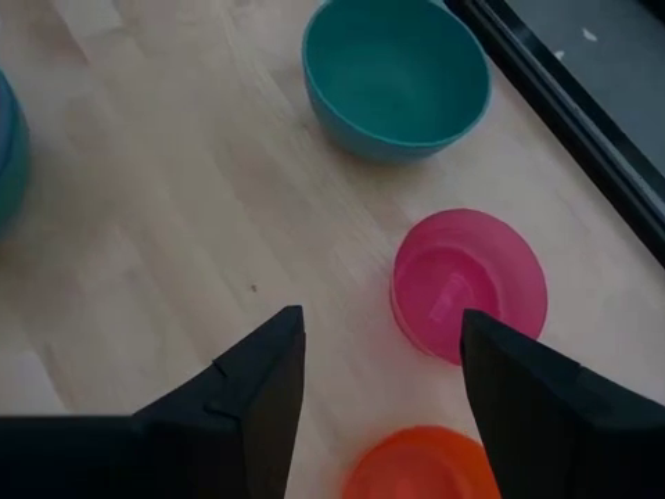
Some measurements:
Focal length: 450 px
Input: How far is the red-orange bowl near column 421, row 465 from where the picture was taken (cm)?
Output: About 31.8 cm
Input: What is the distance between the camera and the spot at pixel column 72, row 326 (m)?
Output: About 0.313 m
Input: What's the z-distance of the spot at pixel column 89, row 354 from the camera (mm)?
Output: About 309 mm
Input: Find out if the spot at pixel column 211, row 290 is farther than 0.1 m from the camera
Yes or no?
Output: Yes
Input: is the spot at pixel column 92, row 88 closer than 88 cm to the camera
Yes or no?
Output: Yes
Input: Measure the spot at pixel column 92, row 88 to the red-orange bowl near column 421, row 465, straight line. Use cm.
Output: About 39.5 cm
